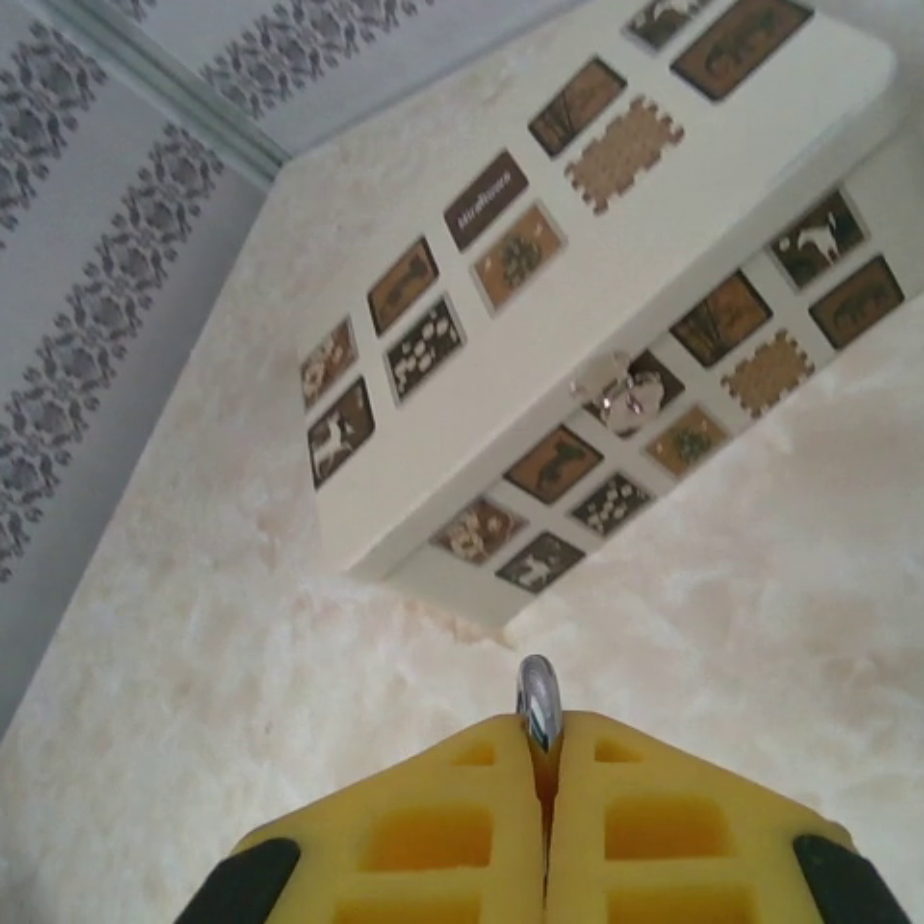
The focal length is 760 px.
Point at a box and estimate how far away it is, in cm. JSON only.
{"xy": [699, 201], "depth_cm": 22.8}
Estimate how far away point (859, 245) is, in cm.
24.0
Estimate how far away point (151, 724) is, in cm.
48.1
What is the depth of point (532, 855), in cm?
6.2
